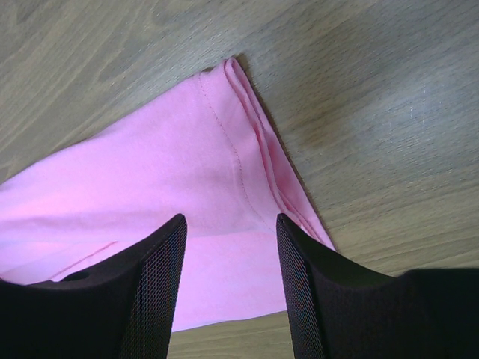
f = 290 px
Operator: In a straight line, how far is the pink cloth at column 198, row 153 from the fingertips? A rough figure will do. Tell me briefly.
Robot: About 7 cm from the pink cloth at column 198, row 153.
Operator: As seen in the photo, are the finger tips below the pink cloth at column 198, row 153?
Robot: Yes.
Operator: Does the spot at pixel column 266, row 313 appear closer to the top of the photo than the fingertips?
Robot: No.
